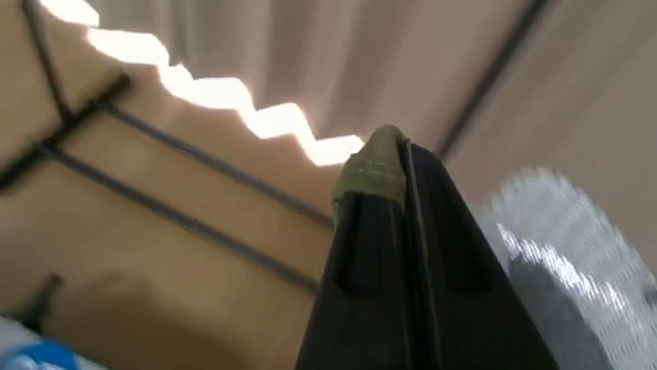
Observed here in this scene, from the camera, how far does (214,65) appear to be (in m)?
1.039

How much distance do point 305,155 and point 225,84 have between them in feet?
0.850

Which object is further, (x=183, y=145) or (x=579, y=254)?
(x=183, y=145)

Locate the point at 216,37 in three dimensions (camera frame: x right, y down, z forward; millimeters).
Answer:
(-242, -321, 972)

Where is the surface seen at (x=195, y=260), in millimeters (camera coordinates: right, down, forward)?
(-252, 145, 871)

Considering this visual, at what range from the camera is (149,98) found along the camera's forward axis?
3.392 feet

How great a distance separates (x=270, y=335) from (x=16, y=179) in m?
0.573

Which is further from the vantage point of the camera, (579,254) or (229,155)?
(229,155)

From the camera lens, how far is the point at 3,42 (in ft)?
3.372

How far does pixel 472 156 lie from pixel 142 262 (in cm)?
73.2

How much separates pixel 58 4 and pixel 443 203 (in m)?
1.225

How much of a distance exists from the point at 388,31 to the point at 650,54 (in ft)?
1.496

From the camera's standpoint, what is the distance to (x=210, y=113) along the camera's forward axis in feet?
3.429

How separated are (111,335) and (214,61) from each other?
0.601 meters

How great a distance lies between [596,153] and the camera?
2.865 ft

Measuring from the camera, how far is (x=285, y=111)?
1.083m

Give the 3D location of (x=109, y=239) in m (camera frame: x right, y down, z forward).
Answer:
(-0.410, 0.102, 0.865)

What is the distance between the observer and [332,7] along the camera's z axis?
830 millimetres

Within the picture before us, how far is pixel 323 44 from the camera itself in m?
0.903

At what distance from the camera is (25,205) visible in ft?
2.851
